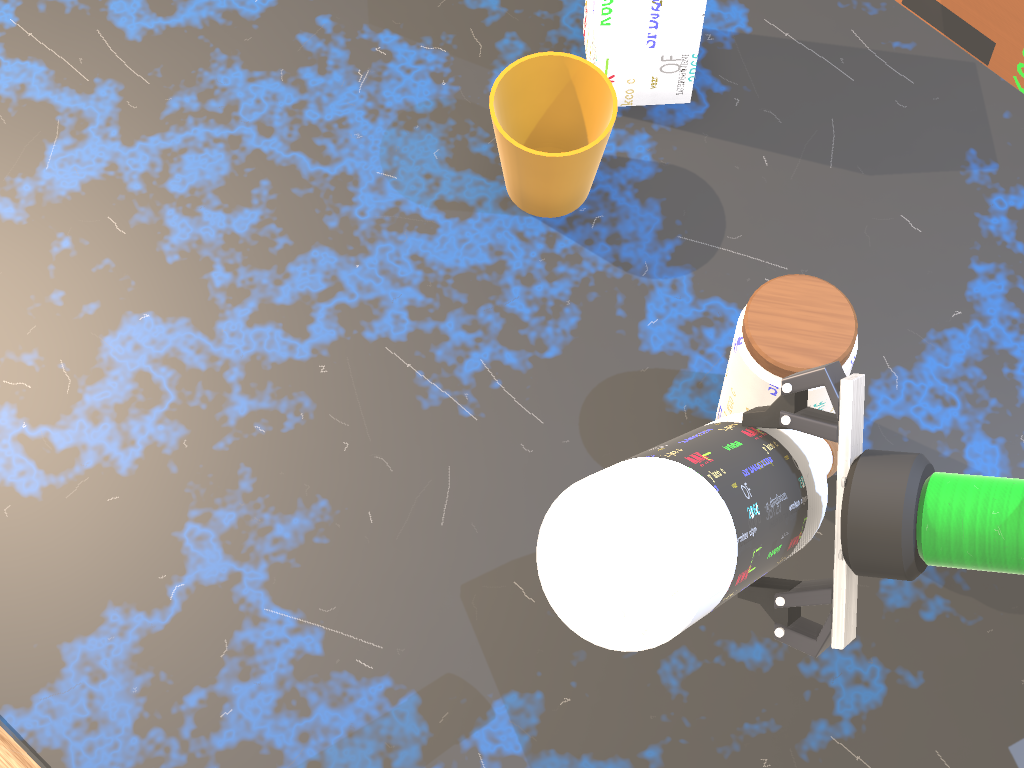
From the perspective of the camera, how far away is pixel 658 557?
2.908 feet

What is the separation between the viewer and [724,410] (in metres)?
1.41

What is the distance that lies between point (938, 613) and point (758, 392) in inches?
7.64

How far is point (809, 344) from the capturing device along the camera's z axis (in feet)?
4.33

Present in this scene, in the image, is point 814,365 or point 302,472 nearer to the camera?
point 814,365

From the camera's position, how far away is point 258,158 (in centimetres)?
155.0

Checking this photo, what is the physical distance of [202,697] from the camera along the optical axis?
1355mm

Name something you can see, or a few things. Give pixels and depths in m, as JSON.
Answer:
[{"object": "cup", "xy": [551, 121], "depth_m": 1.534}]

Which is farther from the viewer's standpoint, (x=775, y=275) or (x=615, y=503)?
(x=775, y=275)

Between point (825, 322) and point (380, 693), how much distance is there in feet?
1.19

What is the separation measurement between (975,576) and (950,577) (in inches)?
0.65

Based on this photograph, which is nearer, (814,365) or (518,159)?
(814,365)

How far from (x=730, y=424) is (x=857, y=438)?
2.35 inches

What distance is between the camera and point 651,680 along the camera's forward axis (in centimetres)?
136.7

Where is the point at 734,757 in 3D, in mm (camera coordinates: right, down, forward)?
(139, 233, 1344)

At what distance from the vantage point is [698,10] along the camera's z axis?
58.49 inches

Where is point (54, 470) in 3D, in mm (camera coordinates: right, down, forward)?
(-303, 57, 1427)

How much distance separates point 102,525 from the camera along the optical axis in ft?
4.62
